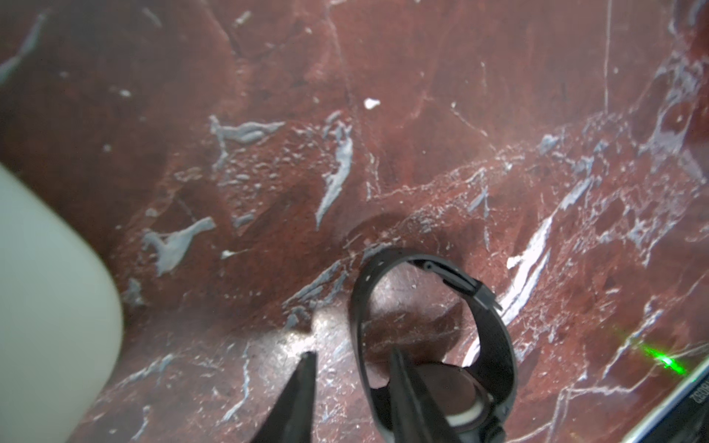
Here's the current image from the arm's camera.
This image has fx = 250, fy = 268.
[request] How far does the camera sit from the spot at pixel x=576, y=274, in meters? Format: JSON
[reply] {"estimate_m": 0.138}
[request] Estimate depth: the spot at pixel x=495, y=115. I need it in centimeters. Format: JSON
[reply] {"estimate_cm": 10.5}
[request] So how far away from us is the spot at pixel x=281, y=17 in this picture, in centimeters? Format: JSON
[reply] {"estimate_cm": 8.0}
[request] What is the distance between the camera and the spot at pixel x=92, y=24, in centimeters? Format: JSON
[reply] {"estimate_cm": 7.0}
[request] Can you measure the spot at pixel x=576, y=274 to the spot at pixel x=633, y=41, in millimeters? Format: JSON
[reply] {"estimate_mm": 108}
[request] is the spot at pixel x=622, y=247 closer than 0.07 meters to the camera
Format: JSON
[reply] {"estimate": false}
